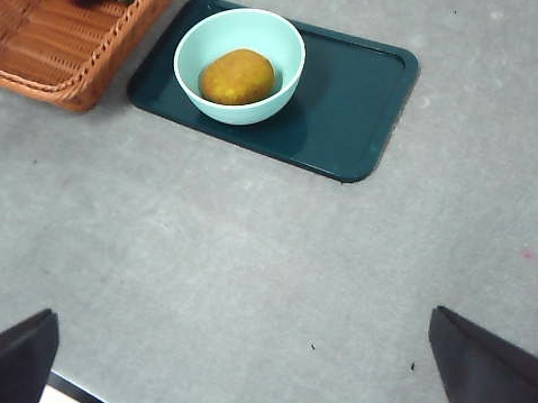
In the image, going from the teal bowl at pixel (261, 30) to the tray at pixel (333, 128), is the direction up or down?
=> down
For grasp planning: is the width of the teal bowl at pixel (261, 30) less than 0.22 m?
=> yes
